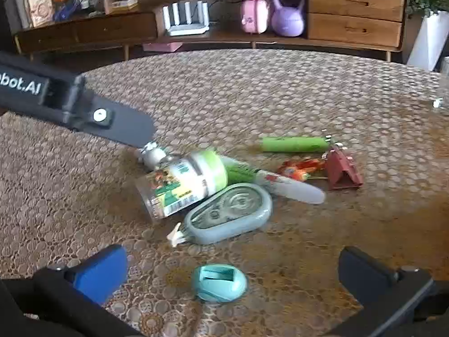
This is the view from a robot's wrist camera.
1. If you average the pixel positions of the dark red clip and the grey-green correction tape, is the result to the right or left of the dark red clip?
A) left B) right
A)
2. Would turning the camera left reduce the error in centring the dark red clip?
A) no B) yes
A)
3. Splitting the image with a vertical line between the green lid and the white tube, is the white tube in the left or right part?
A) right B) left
A)
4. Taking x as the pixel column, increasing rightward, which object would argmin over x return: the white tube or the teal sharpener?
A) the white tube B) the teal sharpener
B)
